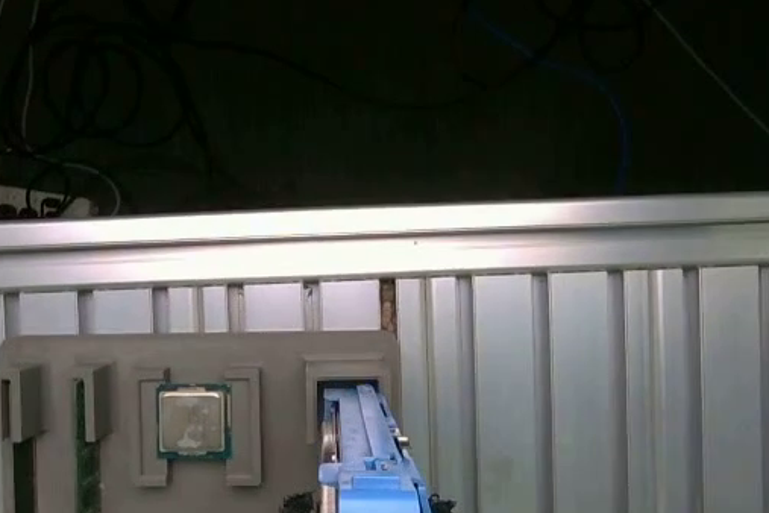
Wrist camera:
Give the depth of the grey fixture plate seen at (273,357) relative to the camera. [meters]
Somewhere near 0.306 meters.
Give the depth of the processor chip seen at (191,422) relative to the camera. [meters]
Somewhere near 0.294 meters.
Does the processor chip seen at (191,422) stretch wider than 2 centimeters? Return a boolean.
True
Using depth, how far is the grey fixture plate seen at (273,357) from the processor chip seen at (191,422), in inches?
Looks like 2.0 inches.
